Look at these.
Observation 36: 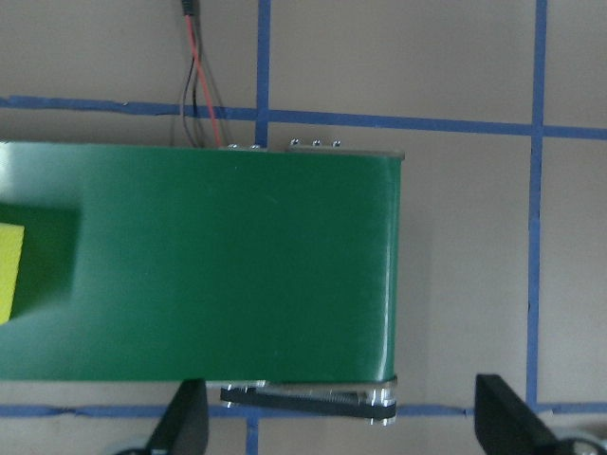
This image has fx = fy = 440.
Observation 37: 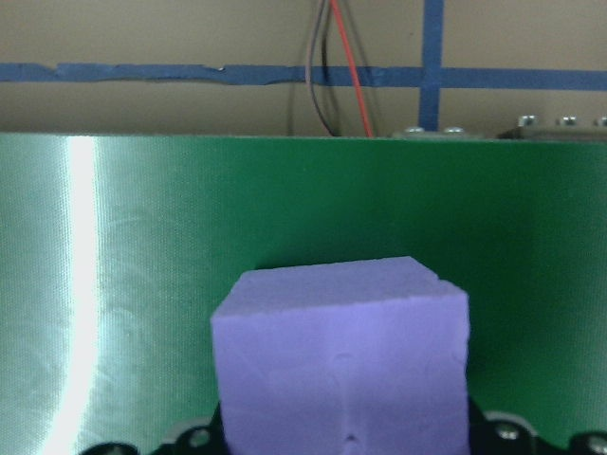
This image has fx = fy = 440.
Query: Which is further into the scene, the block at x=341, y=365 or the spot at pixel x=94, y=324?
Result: spot at pixel x=94, y=324
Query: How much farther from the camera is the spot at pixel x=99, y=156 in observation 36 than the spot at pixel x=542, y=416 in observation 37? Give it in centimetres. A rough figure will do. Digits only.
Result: 11
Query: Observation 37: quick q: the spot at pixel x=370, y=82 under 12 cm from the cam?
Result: no
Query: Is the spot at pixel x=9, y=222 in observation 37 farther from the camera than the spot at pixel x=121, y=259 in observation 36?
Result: no
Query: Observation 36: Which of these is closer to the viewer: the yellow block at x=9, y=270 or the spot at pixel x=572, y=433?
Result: yellow block at x=9, y=270
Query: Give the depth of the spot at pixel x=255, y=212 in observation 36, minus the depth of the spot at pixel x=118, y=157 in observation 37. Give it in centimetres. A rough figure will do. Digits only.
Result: 12
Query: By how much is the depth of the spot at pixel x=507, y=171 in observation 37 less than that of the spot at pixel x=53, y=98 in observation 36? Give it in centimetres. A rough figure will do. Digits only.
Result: 19
